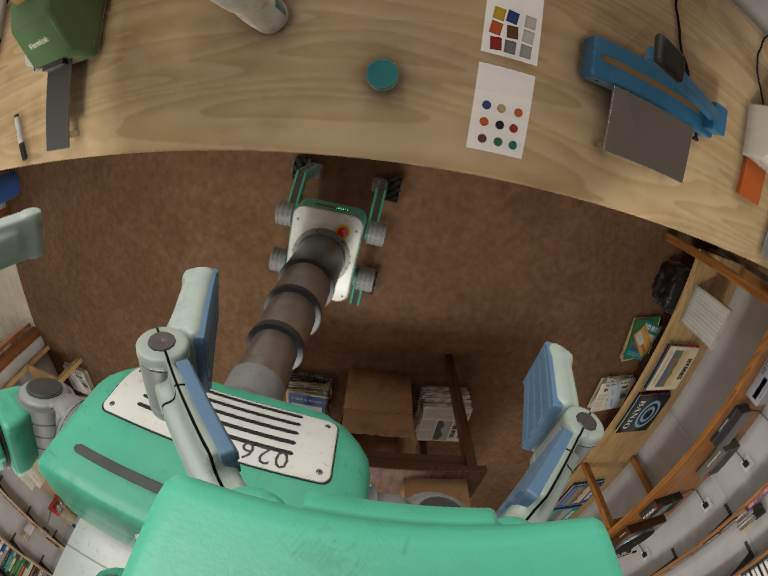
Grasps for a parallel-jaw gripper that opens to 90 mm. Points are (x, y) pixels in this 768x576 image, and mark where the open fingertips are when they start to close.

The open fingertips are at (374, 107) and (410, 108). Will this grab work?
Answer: No

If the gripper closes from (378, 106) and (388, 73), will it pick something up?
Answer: No

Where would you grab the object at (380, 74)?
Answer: [[360, 79], [404, 74]]

